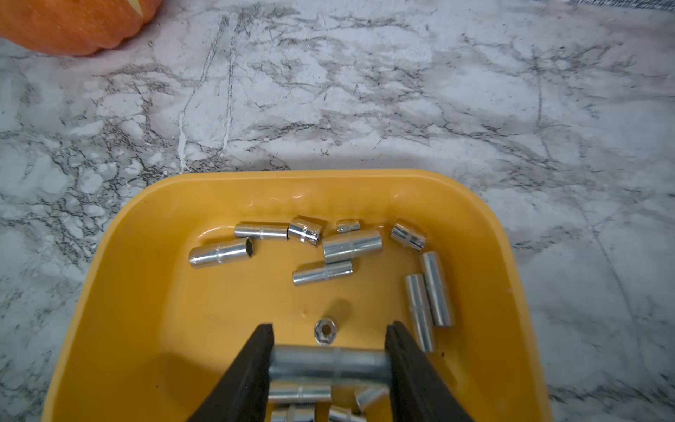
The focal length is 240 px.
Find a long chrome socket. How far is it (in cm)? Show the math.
Position in the image: (233, 251)
Edge pixels: (189, 259), (252, 247)
Size in pixels = sqrt((252 - 189)**2 + (259 - 247)**2) = 64 px
True size ~ 5.2 cm
Depth = focal length * true size / size in pixels = 240 * 5.2 / 64 = 19.5 cm
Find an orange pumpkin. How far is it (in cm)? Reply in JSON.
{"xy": [52, 27], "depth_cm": 25.3}
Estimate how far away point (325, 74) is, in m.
0.273
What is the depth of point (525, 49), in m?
0.261
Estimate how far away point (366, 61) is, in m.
0.274
